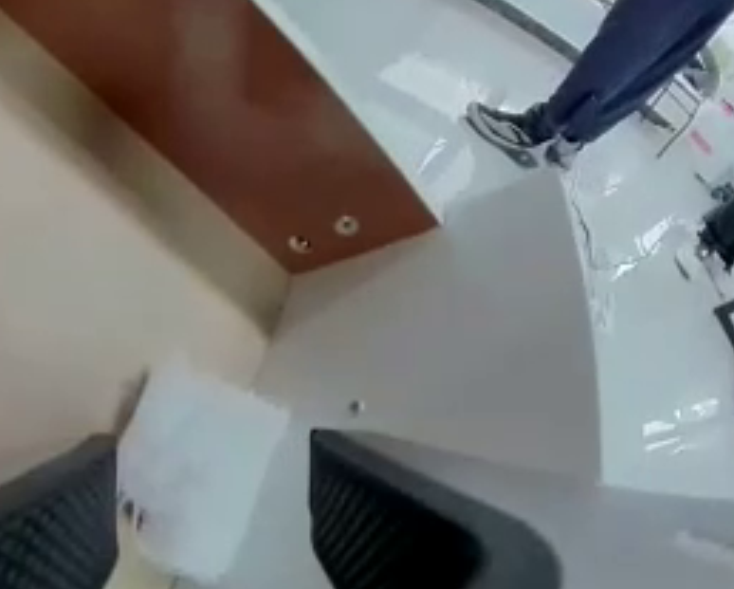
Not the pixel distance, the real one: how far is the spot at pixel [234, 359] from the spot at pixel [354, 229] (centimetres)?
About 8.6 cm.

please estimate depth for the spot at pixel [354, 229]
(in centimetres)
Maybe 20.9 cm.

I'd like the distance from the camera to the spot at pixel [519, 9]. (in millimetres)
Maybe 2428 mm.

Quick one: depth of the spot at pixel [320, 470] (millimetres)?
98 mm.

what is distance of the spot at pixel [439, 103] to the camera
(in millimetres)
It's 1400 mm away.

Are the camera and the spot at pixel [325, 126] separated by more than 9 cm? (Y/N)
Y.

